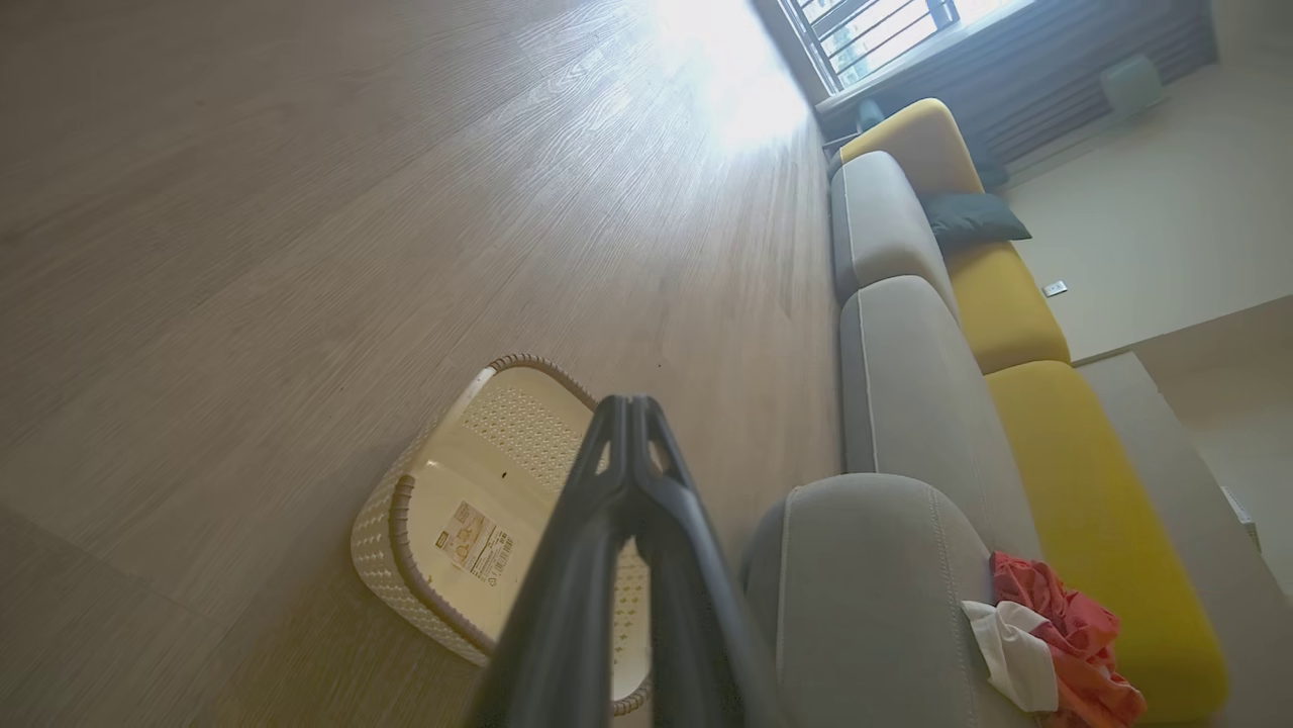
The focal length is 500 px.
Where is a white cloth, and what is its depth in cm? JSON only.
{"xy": [1016, 653], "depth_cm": 51.3}
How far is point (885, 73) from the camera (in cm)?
336.3
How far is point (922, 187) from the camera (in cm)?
277.1
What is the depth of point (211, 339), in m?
0.413
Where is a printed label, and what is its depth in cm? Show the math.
Pixel: (473, 539)
Opposite edges: (447, 524), (506, 563)
Size in the image = √((506 − 447)² + (563 − 524)²) = 71 px
Actual size ≈ 7.6 cm
Depth = focal length × actual size / size in the image = 500 × 7.6 / 71 = 53.5 cm
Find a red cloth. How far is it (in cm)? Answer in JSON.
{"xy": [1102, 704], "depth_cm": 48.6}
